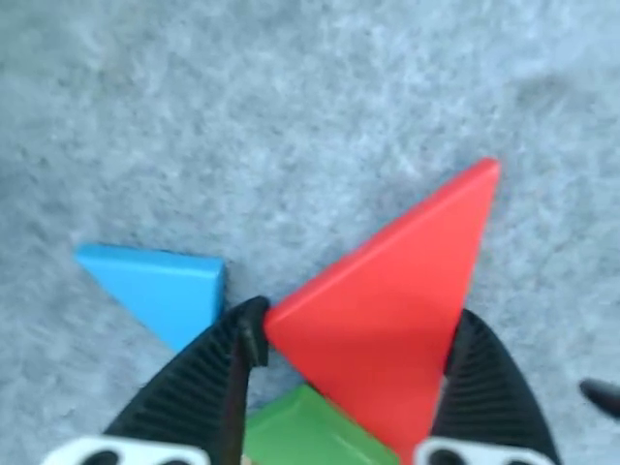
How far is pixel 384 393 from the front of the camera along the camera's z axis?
0.372 feet

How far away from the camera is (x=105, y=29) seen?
91mm

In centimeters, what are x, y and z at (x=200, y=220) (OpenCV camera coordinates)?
(-2.9, -0.3, 10.6)

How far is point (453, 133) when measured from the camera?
0.097m

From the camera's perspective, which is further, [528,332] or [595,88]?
[528,332]

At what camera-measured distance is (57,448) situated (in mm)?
137

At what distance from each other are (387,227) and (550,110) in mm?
43

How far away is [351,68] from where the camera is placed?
92 mm

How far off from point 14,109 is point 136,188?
3.1cm

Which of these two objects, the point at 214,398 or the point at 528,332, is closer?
the point at 214,398

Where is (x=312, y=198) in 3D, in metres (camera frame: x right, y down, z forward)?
(-0.002, -0.008, 0.103)

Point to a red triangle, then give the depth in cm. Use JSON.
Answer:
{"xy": [387, 301], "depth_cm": 10.2}

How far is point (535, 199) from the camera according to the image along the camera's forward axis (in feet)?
0.333

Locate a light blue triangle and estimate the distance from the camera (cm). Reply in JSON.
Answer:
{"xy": [160, 285], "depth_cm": 10.3}

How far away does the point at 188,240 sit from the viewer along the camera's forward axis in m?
0.109

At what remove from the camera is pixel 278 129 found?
9.7 cm

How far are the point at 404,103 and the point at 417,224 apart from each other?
0.026 metres

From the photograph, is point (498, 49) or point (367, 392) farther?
point (367, 392)

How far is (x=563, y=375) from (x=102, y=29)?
5.56 inches
